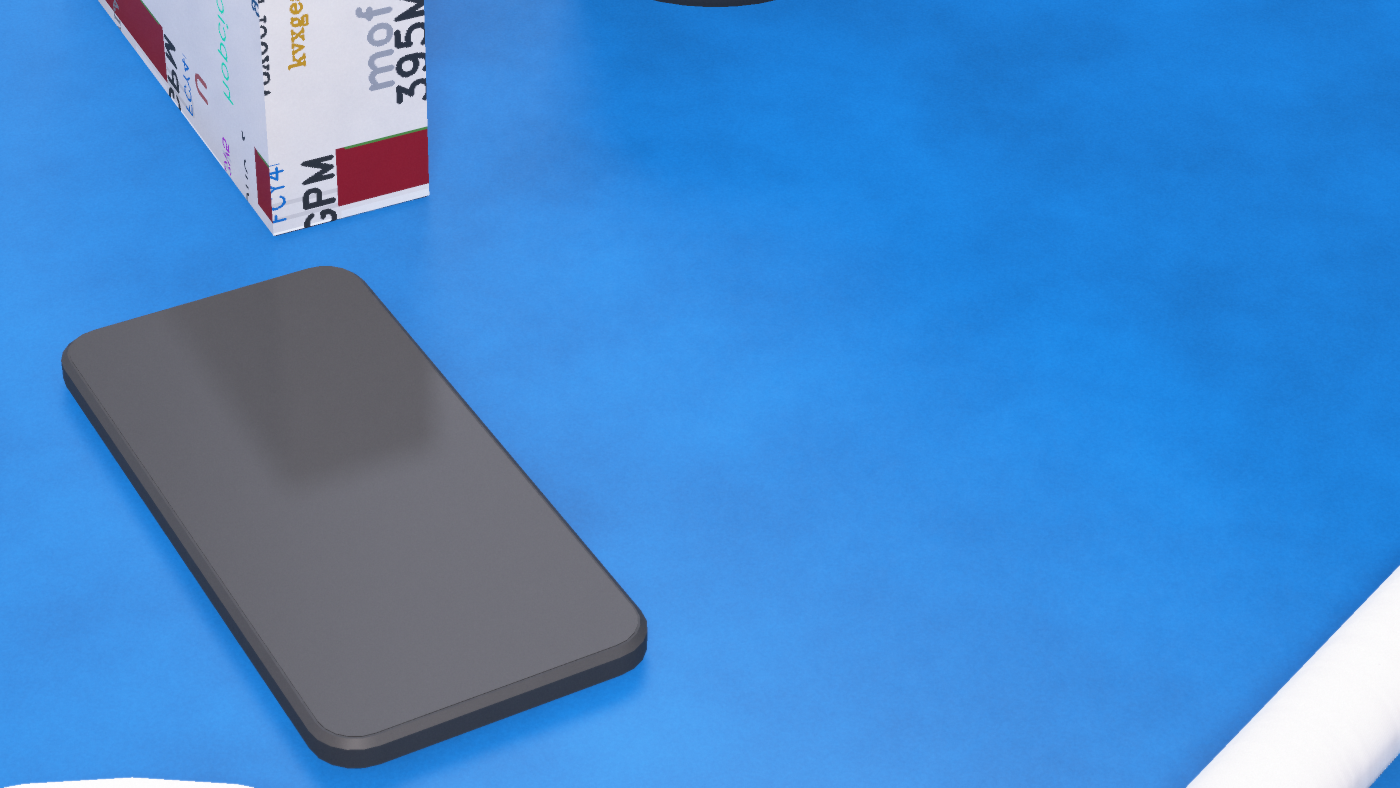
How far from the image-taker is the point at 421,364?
0.664 metres

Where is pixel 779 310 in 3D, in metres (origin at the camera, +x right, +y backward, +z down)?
(0.019, -0.699, -0.020)

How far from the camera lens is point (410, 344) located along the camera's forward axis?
2.197ft

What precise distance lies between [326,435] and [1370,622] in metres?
0.226

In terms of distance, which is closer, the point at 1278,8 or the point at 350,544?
the point at 350,544

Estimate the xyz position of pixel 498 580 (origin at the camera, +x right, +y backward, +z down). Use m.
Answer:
(-0.042, -0.605, 0.039)

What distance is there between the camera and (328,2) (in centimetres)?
68.6

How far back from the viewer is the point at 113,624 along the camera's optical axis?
0.603 meters

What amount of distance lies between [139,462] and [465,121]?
16.7cm

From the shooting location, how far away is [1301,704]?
558 mm

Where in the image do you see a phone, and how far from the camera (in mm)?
(351,515), 620 mm

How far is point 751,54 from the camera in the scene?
2.606ft

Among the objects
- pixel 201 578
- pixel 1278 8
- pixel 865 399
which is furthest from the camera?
pixel 1278 8

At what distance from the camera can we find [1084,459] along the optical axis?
2.156 feet

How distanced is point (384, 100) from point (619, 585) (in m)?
0.162

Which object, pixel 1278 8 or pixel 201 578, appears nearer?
pixel 201 578

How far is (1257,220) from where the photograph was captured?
737mm

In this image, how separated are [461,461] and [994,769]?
0.453 feet
